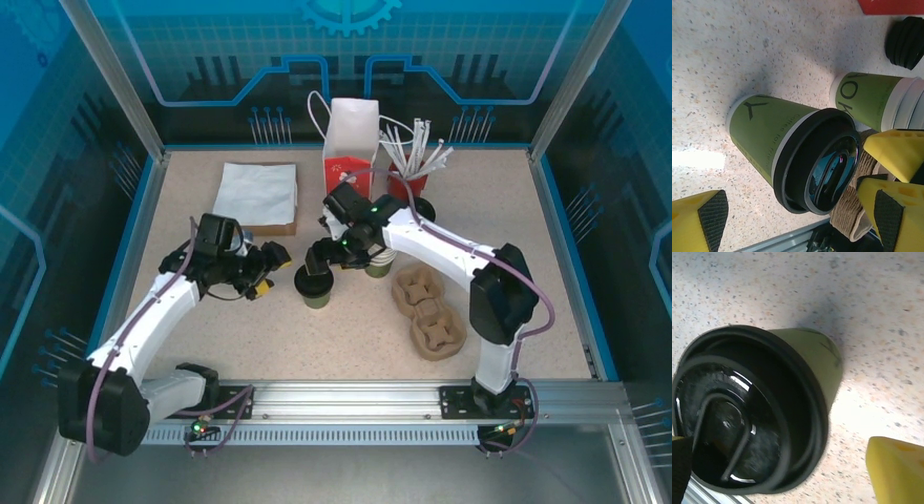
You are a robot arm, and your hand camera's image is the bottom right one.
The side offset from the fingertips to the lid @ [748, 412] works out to 1.2 cm to the left.
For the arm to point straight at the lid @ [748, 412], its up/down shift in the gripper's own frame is 0.4 cm up.
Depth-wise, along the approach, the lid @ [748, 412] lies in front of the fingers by 1.7 cm.
